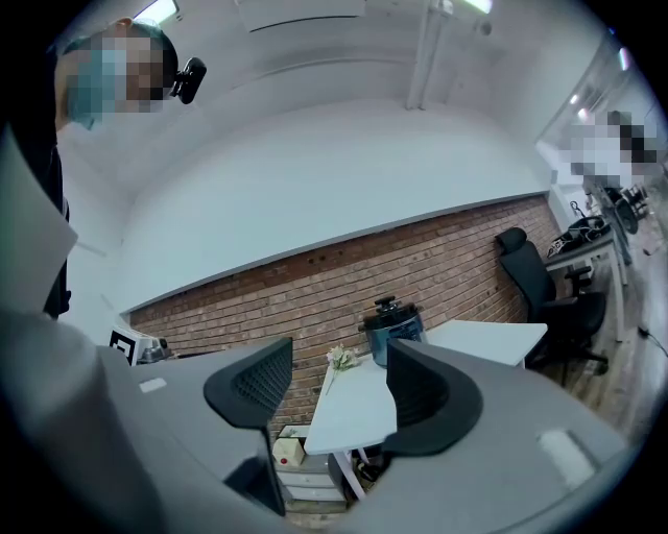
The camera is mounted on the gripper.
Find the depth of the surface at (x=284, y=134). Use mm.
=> about 1120mm
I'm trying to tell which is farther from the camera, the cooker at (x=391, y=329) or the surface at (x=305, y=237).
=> the surface at (x=305, y=237)
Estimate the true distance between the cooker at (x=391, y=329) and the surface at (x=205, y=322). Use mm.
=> about 1238mm
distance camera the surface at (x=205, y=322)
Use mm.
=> about 918mm
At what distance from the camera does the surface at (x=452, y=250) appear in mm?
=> about 956mm
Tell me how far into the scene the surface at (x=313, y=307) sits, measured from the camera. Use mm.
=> about 913mm
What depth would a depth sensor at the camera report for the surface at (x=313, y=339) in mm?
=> about 860mm
